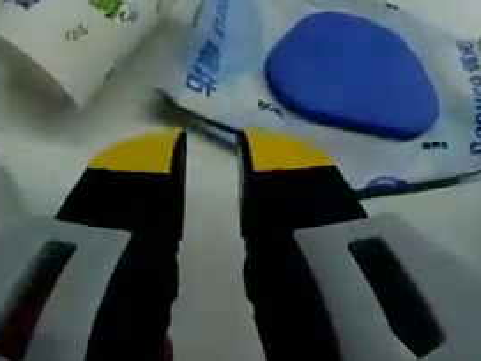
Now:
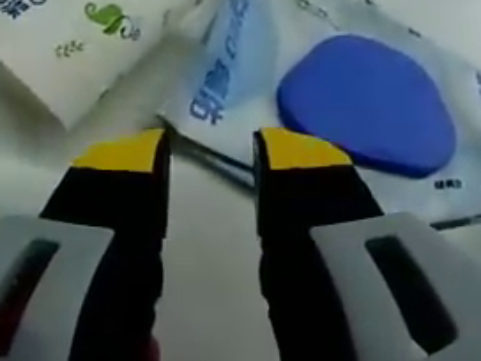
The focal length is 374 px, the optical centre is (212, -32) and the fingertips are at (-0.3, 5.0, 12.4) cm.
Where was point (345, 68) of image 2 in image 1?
[327, 41]
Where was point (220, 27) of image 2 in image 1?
[207, 11]
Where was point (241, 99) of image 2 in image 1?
[232, 74]
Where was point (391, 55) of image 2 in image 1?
[370, 28]
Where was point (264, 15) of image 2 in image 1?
out of view
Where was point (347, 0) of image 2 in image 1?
out of view
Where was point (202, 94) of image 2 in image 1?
[196, 70]
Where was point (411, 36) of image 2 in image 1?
[388, 9]
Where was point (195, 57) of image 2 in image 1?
[187, 39]
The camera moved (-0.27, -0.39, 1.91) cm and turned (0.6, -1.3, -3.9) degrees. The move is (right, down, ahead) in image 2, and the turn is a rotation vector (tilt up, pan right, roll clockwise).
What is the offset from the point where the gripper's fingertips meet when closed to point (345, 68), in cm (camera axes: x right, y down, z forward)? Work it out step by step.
Match in image 1: (327, 41)
Lens distortion: too large to triangulate
Estimated depth ≈ 17.7 cm
Right of the camera ≈ 6.8 cm
Down from the camera ≈ 5.1 cm
From the fingertips = (right, down, depth) − fingertips = (6.8, 5.1, 17.7) − (-0.3, 5.0, 12.4) = (7.1, 0.1, 5.3) cm
Is that point where the fingertips would close? no
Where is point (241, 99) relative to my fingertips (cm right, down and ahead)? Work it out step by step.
Match in image 1: (232, 74)
Lens distortion: too large to triangulate
Estimated depth ≈ 15.2 cm
Right of the camera ≈ 1.2 cm
Down from the camera ≈ 5.6 cm
From the fingertips = (right, down, depth) − fingertips = (1.2, 5.6, 15.2) − (-0.3, 5.0, 12.4) = (1.5, 0.6, 2.8) cm
Is that point where the fingertips would close? no
